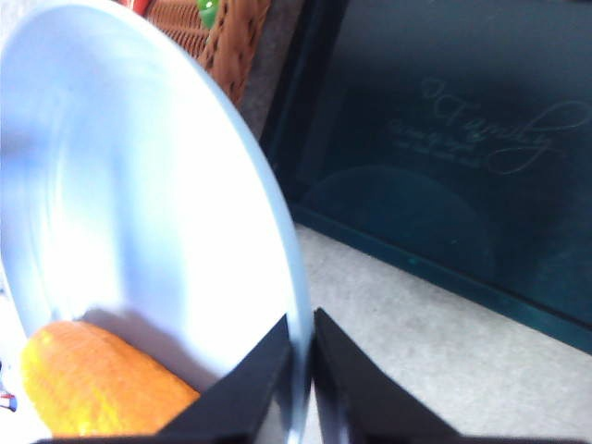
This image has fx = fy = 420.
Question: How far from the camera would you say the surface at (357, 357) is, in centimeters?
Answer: 9.0 centimeters or so.

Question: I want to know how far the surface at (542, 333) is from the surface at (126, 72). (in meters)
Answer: Estimated: 0.214 meters.

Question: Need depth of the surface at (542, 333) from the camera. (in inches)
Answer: Around 7.8 inches.

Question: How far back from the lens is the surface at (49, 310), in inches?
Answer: Depth: 8.6 inches.

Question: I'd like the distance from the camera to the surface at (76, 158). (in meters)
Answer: About 0.196 meters.

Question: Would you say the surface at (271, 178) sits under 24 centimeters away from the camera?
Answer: yes

